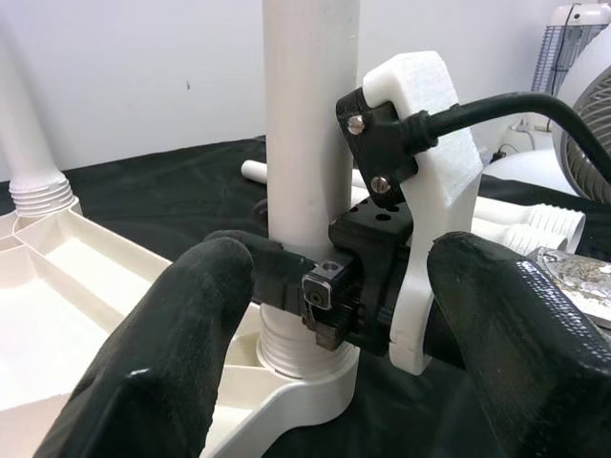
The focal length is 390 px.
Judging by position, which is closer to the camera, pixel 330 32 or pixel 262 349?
pixel 330 32

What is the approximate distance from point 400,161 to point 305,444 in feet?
0.490

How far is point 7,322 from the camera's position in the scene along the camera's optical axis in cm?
27.0

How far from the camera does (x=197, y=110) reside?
23.31 inches

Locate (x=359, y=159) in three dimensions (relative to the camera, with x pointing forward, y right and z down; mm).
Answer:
(136, 18, -24)

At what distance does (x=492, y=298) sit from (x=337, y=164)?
98 mm

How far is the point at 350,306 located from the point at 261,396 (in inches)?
3.20

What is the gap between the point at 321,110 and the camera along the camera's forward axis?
0.483 feet

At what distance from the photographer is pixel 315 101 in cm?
14.6

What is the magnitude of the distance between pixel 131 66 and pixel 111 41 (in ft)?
0.116

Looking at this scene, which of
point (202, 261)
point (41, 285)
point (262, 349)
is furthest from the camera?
point (41, 285)

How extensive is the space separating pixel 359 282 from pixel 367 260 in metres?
0.012

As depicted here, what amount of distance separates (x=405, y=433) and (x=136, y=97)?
0.519m

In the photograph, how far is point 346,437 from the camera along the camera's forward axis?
195 millimetres

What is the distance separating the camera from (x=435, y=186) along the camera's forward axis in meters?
0.125

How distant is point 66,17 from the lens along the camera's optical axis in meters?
0.446

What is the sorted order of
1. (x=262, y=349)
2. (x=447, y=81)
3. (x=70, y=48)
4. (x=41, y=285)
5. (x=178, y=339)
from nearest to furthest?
(x=178, y=339) → (x=447, y=81) → (x=262, y=349) → (x=41, y=285) → (x=70, y=48)

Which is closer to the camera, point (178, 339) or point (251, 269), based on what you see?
point (178, 339)

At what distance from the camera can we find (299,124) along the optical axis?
15.0 cm

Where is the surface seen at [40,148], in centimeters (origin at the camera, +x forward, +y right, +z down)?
(34.2, -24.0, -7.0)

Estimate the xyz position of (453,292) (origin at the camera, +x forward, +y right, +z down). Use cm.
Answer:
(8.8, 3.3, 1.5)

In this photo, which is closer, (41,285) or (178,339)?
(178,339)

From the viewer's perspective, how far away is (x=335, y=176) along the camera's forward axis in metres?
0.160
